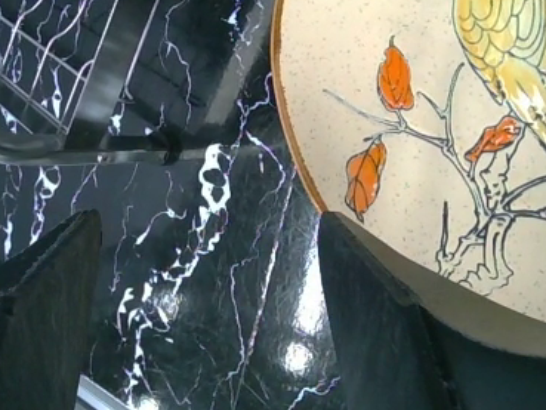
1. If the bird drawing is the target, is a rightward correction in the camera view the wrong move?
no
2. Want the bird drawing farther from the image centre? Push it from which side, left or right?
left
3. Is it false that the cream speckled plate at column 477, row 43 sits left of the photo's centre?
yes
